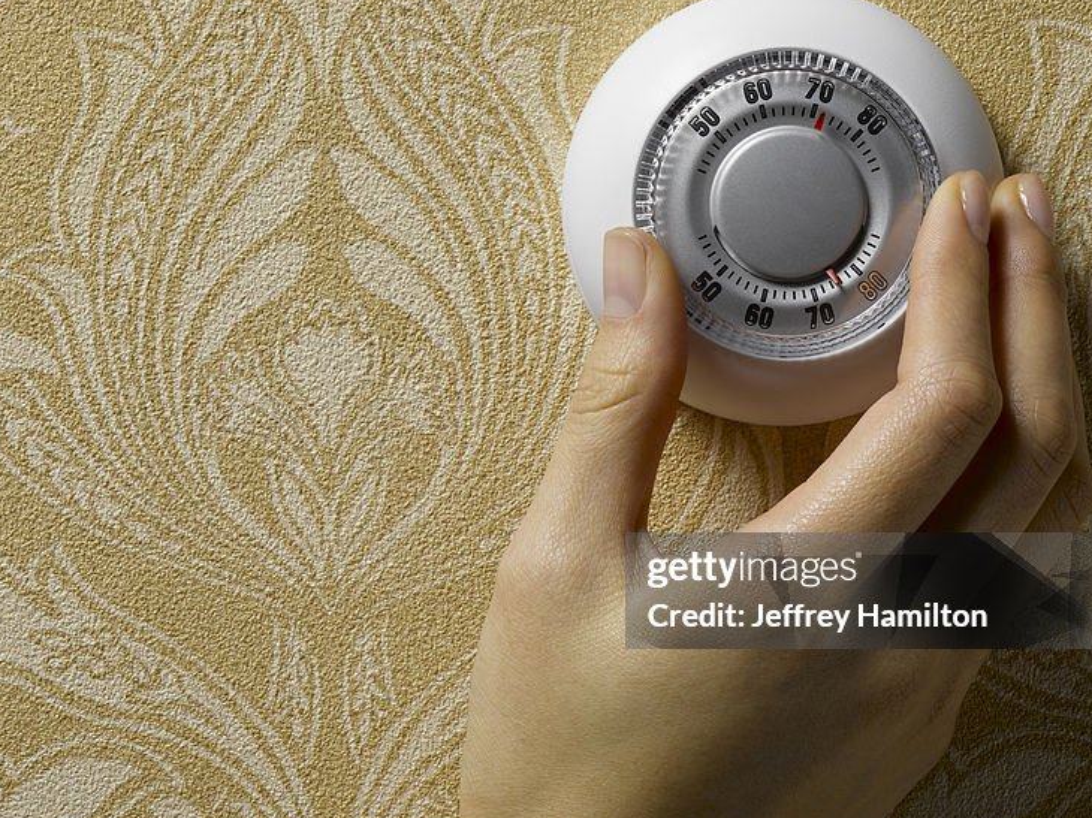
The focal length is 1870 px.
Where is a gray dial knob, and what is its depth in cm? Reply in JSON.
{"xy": [789, 204], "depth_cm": 39.4}
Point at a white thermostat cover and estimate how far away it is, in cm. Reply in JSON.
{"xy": [777, 187], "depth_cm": 39.5}
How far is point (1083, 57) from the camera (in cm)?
44.4
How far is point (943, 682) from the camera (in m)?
0.409
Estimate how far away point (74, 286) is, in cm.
44.5
